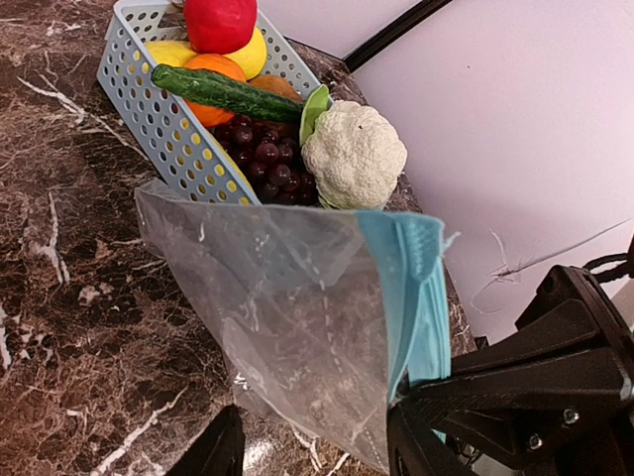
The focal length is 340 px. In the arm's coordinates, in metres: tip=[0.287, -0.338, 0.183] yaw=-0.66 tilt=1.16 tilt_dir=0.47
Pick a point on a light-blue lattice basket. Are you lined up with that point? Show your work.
Light-blue lattice basket: at (149, 109)
Where the gripper would land, going straight down: (146, 412)
Offset right in the picture ≈ -0.066 m
Offset up in the picture ≈ 0.211 m
Picture right, in the arm's axes = (cos(yaw), sin(yaw)) = (cos(-0.66), sin(-0.66)) = (0.790, -0.613)
Picture up, in the arm's axes = (-sin(yaw), cos(yaw)) = (0.613, 0.790)
Move = offset right × picture right + offset up × picture up = -0.066 × (0.790, -0.613) + 0.211 × (0.613, 0.790) = (0.077, 0.207) m
Goal = tip + move = (0.287, -0.338) + (0.077, 0.207) = (0.364, -0.131) m
Length of the move = √(0.077² + 0.207²) = 0.221 m
Lined up (within 0.02 m)? 0.221 ≥ 0.02, so no
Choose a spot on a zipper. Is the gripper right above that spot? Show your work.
Zipper: at (421, 289)
Where the gripper would land, going straight down: (146, 412)
Offset right in the picture ≈ -0.008 m (as if seen from straight overhead; perspective puts the point's pixel right of the landing spot)
Offset up in the picture ≈ 0.027 m
Picture right, in the arm's axes = (cos(yaw), sin(yaw)) = (cos(-0.66), sin(-0.66)) = (0.790, -0.613)
Picture up, in the arm's axes = (-sin(yaw), cos(yaw)) = (0.613, 0.790)
Move = offset right × picture right + offset up × picture up = -0.008 × (0.790, -0.613) + 0.027 × (0.613, 0.790) = (0.010, 0.026) m
Goal = tip + move = (0.287, -0.338) + (0.010, 0.026) = (0.297, -0.312) m
Length of the move = √(0.010² + 0.026²) = 0.028 m
Lined up (within 0.02 m)? 0.028 ≥ 0.02, so no
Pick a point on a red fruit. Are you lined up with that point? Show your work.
Red fruit: at (220, 22)
Where the gripper would land, going straight down: (146, 412)
Offset right in the picture ≈ -0.054 m (as if seen from straight overhead; perspective puts the point's pixel right of the landing spot)
Offset up in the picture ≈ 0.285 m
Picture right, in the arm's axes = (cos(yaw), sin(yaw)) = (cos(-0.66), sin(-0.66)) = (0.790, -0.613)
Picture up, in the arm's axes = (-sin(yaw), cos(yaw)) = (0.613, 0.790)
Move = offset right × picture right + offset up × picture up = -0.054 × (0.790, -0.613) + 0.285 × (0.613, 0.790) = (0.132, 0.258) m
Goal = tip + move = (0.287, -0.338) + (0.132, 0.258) = (0.419, -0.080) m
Length of the move = √(0.132² + 0.258²) = 0.290 m
Lined up (within 0.02 m)? 0.290 ≥ 0.02, so no
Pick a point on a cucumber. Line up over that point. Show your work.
Cucumber: at (223, 91)
Where the gripper would land, going straight down: (146, 412)
Offset right in the picture ≈ -0.025 m (as if seen from straight overhead; perspective puts the point's pixel right of the landing spot)
Offset up in the picture ≈ 0.213 m
Picture right, in the arm's axes = (cos(yaw), sin(yaw)) = (cos(-0.66), sin(-0.66)) = (0.790, -0.613)
Picture up, in the arm's axes = (-sin(yaw), cos(yaw)) = (0.613, 0.790)
Move = offset right × picture right + offset up × picture up = -0.025 × (0.790, -0.613) + 0.213 × (0.613, 0.790) = (0.111, 0.184) m
Goal = tip + move = (0.287, -0.338) + (0.111, 0.184) = (0.398, -0.154) m
Length of the move = √(0.111² + 0.184²) = 0.215 m
Lined up already (within 0.02 m)? 0.215 ≥ 0.02, so no
